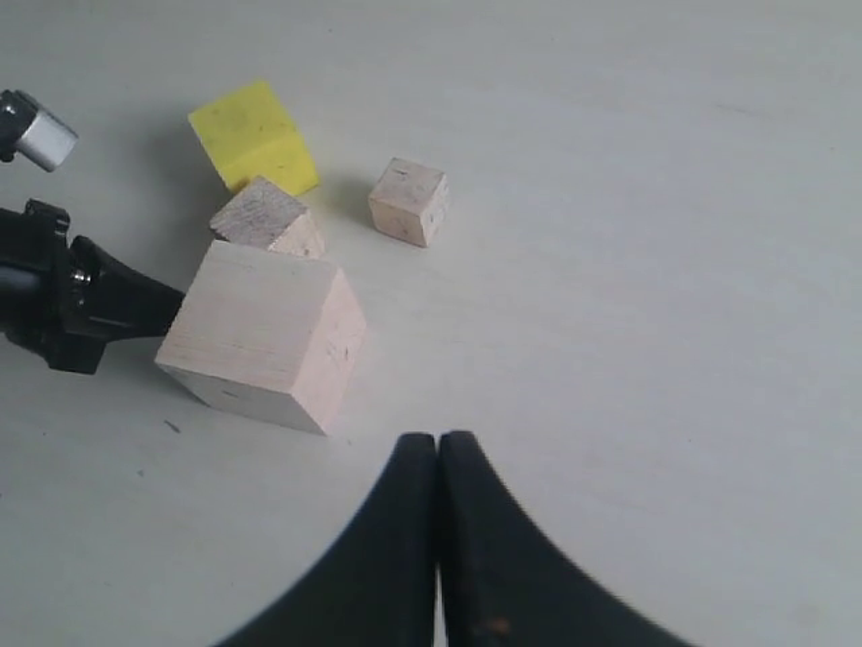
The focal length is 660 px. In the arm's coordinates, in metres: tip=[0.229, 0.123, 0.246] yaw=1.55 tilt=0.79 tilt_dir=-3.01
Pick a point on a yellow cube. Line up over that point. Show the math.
Yellow cube: at (255, 135)
Going straight down, the gripper lands at: (491, 562)
Gap right in the picture ~ -0.152 m
Gap up in the picture ~ 0.268 m
Picture right, in the arm's axes = (cos(yaw), sin(yaw)) = (cos(1.55), sin(1.55)) = (0.021, 1.000)
Picture up, in the arm's axes = (-sin(yaw), cos(yaw)) = (-1.000, 0.021)
Move = gap right * picture right + gap up * picture up = -0.152 * (0.021, 1.000) + 0.268 * (-1.000, 0.021) = (-0.271, -0.146) m
Goal = tip + move = (0.229, 0.123) + (-0.271, -0.146) = (-0.042, -0.023) m
Distance to move = sqrt((-0.271)**2 + (-0.146)**2) = 0.308 m
Lined up before the move (within 0.02 m)? 0.308 >= 0.02, so no
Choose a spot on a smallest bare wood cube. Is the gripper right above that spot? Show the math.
Smallest bare wood cube: at (408, 201)
Going straight down, the gripper lands at: (491, 562)
Gap right in the picture ~ -0.048 m
Gap up in the picture ~ 0.219 m
Picture right, in the arm's axes = (cos(yaw), sin(yaw)) = (cos(1.55), sin(1.55)) = (0.021, 1.000)
Picture up, in the arm's axes = (-sin(yaw), cos(yaw)) = (-1.000, 0.021)
Move = gap right * picture right + gap up * picture up = -0.048 * (0.021, 1.000) + 0.219 * (-1.000, 0.021) = (-0.220, -0.043) m
Goal = tip + move = (0.229, 0.123) + (-0.220, -0.043) = (0.009, 0.080) m
Distance to move = sqrt((-0.220)**2 + (-0.043)**2) = 0.224 m
Lined up (within 0.02 m)? 0.224 >= 0.02, so no
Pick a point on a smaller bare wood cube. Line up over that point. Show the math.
Smaller bare wood cube: at (268, 223)
Going straight down, the gripper lands at: (491, 562)
Gap right in the picture ~ -0.133 m
Gap up in the picture ~ 0.196 m
Picture right, in the arm's axes = (cos(yaw), sin(yaw)) = (cos(1.55), sin(1.55)) = (0.021, 1.000)
Picture up, in the arm's axes = (-sin(yaw), cos(yaw)) = (-1.000, 0.021)
Move = gap right * picture right + gap up * picture up = -0.133 * (0.021, 1.000) + 0.196 * (-1.000, 0.021) = (-0.199, -0.129) m
Goal = tip + move = (0.229, 0.123) + (-0.199, -0.129) = (0.030, -0.006) m
Distance to move = sqrt((-0.199)**2 + (-0.129)**2) = 0.237 m
Lined up before the move (within 0.02 m)? 0.237 >= 0.02, so no
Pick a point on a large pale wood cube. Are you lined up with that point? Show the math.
Large pale wood cube: at (266, 333)
Going straight down, the gripper lands at: (491, 562)
Gap right in the picture ~ -0.114 m
Gap up in the picture ~ 0.110 m
Picture right, in the arm's axes = (cos(yaw), sin(yaw)) = (cos(1.55), sin(1.55)) = (0.021, 1.000)
Picture up, in the arm's axes = (-sin(yaw), cos(yaw)) = (-1.000, 0.021)
Move = gap right * picture right + gap up * picture up = -0.114 * (0.021, 1.000) + 0.110 * (-1.000, 0.021) = (-0.112, -0.112) m
Goal = tip + move = (0.229, 0.123) + (-0.112, -0.112) = (0.117, 0.011) m
Distance to move = sqrt((-0.112)**2 + (-0.112)**2) = 0.158 m
Lined up (within 0.02 m)? 0.158 >= 0.02, so no
